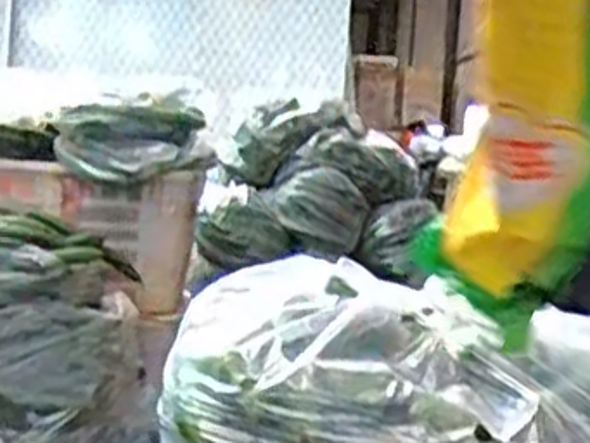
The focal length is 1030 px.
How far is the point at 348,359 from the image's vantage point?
77.1cm

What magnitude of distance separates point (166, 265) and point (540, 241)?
195.0 cm

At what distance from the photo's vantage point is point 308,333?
30.30 inches

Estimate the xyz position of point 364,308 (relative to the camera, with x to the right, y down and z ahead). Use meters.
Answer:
(0.053, 0.067, 0.793)

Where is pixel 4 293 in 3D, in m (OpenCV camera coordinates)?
(-0.514, 0.127, 1.826)

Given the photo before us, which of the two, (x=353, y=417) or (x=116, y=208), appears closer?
(x=353, y=417)

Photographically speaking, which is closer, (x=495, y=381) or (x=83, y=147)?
(x=495, y=381)

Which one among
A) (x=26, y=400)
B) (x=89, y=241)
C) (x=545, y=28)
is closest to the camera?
(x=545, y=28)

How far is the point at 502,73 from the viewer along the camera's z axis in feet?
0.91

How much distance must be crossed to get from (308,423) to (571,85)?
49.6 centimetres

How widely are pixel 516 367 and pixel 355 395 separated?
0.445 ft

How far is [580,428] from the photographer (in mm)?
728

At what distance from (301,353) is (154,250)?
4.720ft

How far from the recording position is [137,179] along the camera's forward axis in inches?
84.78

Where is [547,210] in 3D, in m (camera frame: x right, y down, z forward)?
(0.072, -0.003, 0.295)

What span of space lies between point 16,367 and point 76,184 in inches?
19.76

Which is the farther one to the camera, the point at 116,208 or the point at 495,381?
the point at 116,208

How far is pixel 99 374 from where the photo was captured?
1.89 metres

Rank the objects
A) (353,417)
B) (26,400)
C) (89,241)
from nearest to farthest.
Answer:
1. (353,417)
2. (26,400)
3. (89,241)

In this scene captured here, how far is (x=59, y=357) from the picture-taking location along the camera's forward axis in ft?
6.08

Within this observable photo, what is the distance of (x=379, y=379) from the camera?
75.4 centimetres

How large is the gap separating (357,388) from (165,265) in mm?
1514

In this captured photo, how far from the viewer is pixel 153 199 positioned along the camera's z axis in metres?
2.11
